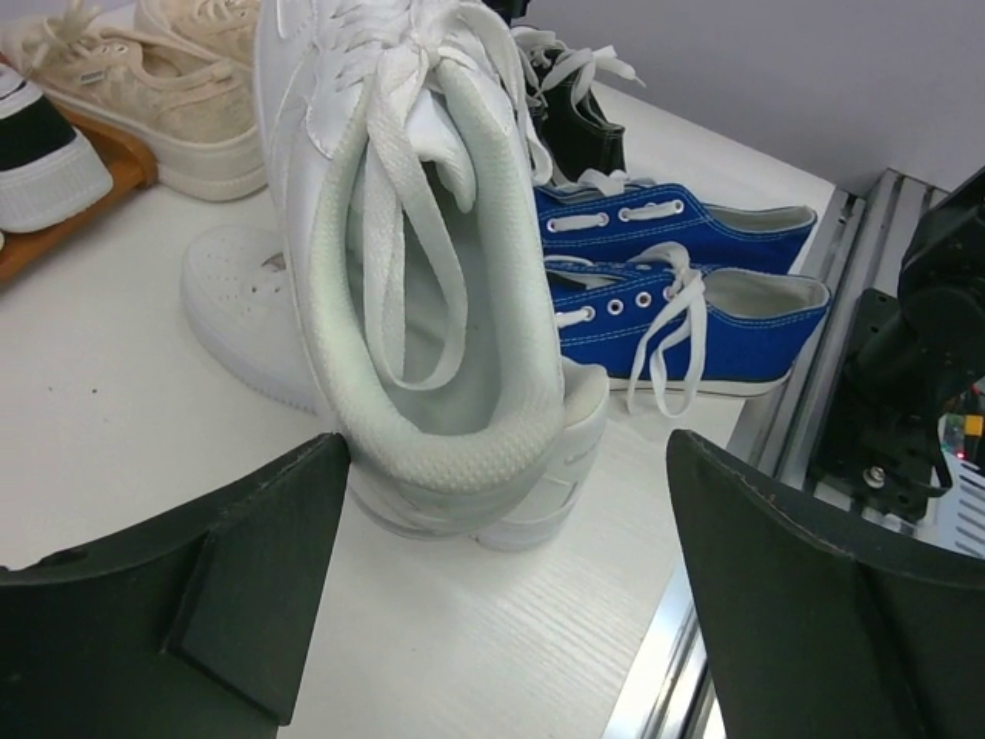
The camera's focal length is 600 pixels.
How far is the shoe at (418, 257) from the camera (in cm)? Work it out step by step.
Real size ≈ 6.7 cm
Edges: (291, 281), (537, 235)
Apparent size = sqrt((537 - 291)^2 + (281 - 235)^2) = 250 px
Depth = focal length * real size / apparent size = 600 * 6.7 / 250 = 16.1 cm
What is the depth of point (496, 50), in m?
0.172
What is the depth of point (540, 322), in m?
0.152
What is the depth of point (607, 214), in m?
0.412
